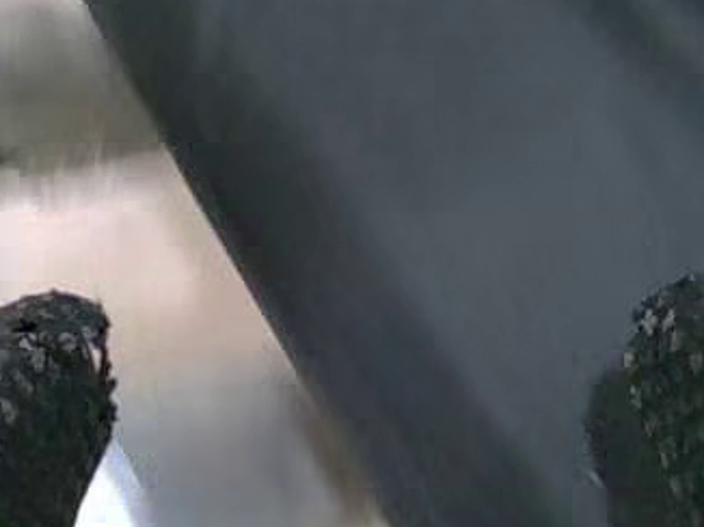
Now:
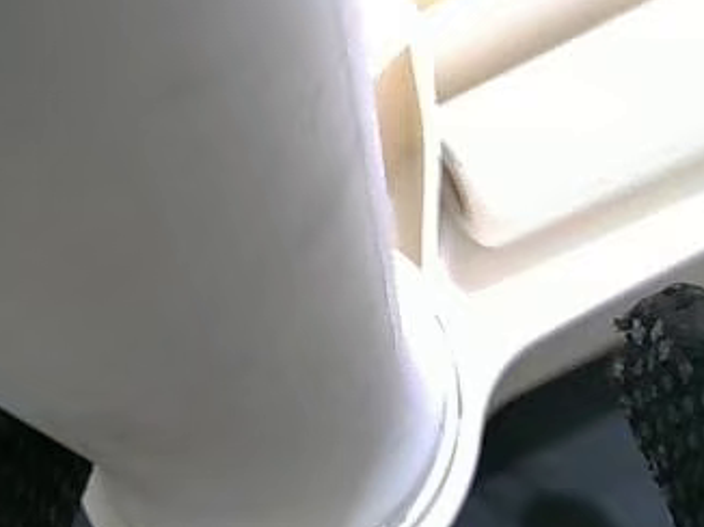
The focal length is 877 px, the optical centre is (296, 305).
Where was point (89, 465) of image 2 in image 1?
on the gripper
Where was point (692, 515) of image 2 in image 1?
on the gripper
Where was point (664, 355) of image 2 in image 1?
on the gripper
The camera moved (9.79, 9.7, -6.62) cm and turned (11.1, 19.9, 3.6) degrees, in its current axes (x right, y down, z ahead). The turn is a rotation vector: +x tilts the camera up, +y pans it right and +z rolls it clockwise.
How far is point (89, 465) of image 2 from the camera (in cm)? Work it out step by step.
In image 1: it moves with the camera, so can't triangulate
Estimated depth ≈ 8.2 cm
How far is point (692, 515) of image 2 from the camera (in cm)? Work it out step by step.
In image 1: it moves with the camera, so can't triangulate
Estimated depth ≈ 8.3 cm
